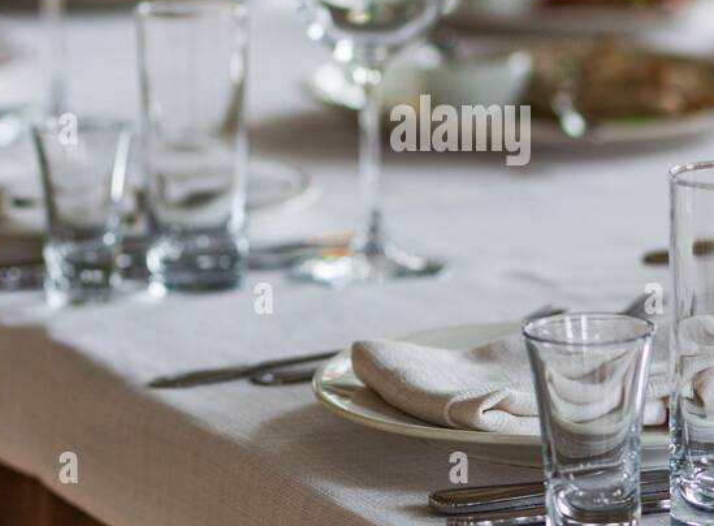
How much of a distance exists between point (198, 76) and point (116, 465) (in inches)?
10.8

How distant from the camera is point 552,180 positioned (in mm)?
1434

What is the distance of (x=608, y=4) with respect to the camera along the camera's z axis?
1.93 metres

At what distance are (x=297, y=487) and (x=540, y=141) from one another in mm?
631

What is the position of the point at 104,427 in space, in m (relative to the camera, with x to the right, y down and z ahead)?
(-0.12, 0.08, 1.03)

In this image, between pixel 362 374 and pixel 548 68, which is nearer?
pixel 362 374

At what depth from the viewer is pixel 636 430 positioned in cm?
81

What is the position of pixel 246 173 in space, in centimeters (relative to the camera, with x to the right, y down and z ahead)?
(-7, -6, 136)

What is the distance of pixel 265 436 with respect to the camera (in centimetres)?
95

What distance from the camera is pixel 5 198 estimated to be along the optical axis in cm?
128

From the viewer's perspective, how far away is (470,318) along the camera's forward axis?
1.13m

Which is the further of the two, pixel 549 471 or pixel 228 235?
pixel 228 235

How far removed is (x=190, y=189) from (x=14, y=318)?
0.41 feet

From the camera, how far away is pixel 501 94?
5.03 feet

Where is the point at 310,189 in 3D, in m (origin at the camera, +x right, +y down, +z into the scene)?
(-0.03, -0.05, 1.35)

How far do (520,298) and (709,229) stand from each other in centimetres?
34

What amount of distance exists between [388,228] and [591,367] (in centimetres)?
53

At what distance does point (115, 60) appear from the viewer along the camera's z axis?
1.81 meters

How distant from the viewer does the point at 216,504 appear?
0.94 m

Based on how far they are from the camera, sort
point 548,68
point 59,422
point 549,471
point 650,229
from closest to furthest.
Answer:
point 549,471 < point 59,422 < point 650,229 < point 548,68

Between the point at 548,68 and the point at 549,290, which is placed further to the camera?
the point at 548,68

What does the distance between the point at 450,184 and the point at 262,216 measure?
0.58 feet

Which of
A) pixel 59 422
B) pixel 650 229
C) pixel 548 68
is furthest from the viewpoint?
pixel 548 68
